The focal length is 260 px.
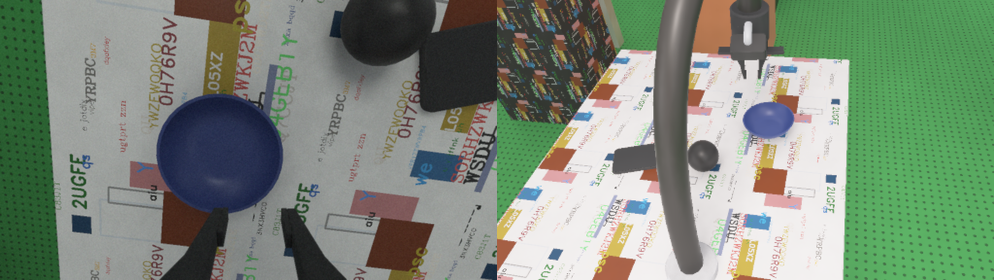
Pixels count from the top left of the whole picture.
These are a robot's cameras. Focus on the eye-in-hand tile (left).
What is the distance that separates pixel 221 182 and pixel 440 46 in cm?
24.3

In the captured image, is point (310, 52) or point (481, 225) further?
point (481, 225)

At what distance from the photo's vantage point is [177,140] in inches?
10.04

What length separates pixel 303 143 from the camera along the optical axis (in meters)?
0.270

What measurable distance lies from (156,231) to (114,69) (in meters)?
0.179

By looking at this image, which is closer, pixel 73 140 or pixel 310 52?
pixel 310 52

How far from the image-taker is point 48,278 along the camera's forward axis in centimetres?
118.9

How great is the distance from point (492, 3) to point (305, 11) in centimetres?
16.8

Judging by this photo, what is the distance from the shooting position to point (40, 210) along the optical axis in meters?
1.095

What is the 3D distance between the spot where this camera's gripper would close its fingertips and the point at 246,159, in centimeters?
15.8

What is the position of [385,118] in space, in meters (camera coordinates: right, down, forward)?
(0.137, -0.022, 0.264)

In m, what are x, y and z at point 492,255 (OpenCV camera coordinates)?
(0.288, 0.135, 0.309)

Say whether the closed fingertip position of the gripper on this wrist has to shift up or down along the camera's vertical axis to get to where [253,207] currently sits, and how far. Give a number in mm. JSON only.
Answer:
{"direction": "down", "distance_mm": 44}

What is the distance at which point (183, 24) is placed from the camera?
0.784ft

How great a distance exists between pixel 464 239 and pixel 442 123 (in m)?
0.147

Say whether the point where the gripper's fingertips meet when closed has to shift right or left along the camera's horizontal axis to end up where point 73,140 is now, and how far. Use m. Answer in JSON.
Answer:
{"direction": "left", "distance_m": 0.181}

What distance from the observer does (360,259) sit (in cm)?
31.0

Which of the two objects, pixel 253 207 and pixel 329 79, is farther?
pixel 253 207

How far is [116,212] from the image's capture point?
0.291 m

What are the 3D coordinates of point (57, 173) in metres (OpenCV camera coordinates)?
(-0.202, 0.036, 0.278)

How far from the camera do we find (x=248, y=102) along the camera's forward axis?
22.7 centimetres

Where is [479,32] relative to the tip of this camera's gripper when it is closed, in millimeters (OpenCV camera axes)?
(204, -128, 122)

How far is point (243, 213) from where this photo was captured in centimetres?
29.2

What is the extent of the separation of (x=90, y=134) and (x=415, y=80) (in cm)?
32.6

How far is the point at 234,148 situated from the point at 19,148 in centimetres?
115.6
